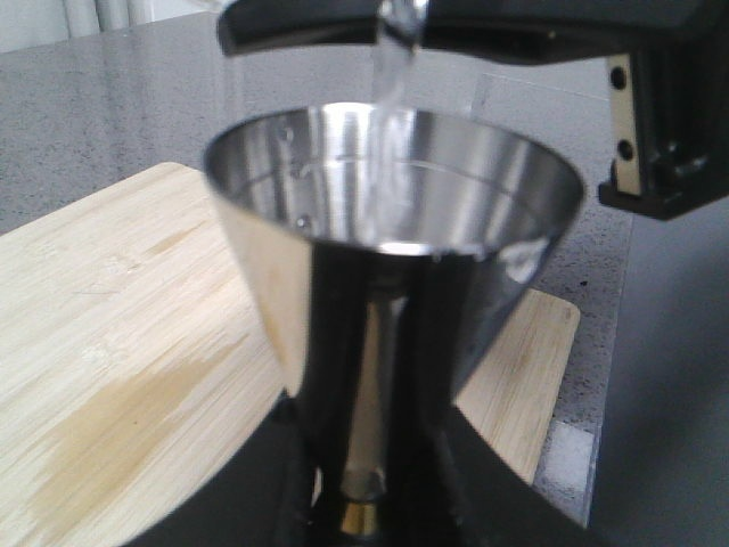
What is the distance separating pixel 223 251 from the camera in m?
0.297

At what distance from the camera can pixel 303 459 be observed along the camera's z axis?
7.7 cm

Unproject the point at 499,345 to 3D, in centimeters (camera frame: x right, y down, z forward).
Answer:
(6.1, 4.3, 25.6)

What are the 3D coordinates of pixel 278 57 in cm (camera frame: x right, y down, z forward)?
(-10.4, -23.1, 67.6)

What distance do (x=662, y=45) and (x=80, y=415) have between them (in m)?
0.209

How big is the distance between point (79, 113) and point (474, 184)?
1.575ft

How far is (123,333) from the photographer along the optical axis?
0.788 ft

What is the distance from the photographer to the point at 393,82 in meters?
0.089

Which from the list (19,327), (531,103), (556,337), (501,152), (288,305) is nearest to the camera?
(288,305)

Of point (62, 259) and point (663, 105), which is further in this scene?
point (62, 259)

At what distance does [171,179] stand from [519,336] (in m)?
0.232

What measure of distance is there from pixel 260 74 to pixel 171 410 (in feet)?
1.570

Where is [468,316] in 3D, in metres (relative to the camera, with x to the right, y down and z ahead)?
(0.011, 0.007, 0.061)

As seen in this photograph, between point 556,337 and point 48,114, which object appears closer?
point 556,337

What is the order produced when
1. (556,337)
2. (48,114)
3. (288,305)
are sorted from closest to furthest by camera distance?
(288,305), (556,337), (48,114)

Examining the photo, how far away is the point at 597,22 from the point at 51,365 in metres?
0.223

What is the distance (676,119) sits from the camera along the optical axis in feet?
0.356

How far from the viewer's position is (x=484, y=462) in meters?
0.073

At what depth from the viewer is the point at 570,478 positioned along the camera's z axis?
0.217 meters

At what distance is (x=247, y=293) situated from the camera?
270 millimetres

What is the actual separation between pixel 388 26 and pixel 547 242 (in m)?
0.040

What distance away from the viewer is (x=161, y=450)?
0.195m

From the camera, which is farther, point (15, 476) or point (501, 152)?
point (15, 476)
